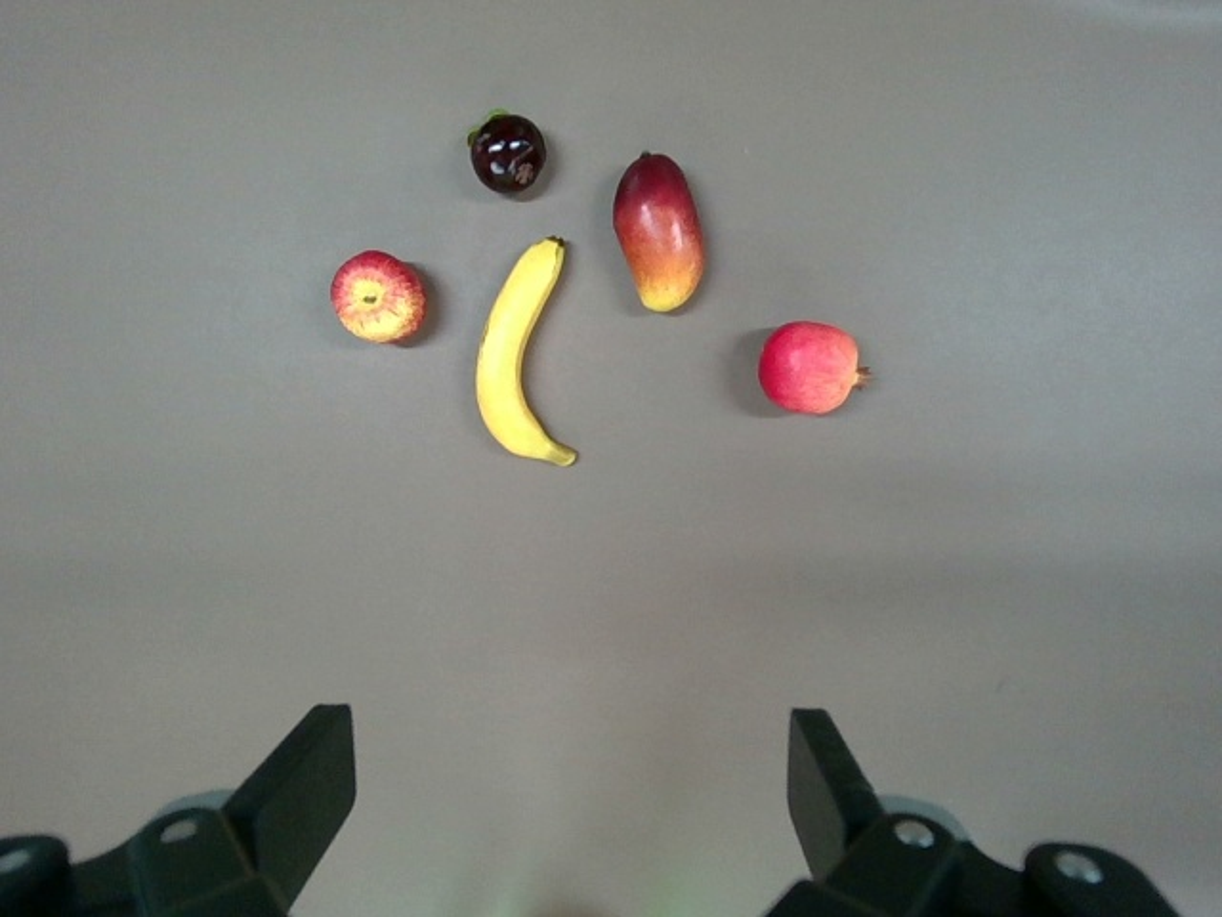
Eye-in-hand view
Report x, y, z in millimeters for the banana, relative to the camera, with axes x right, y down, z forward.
(-90, -38, 625)
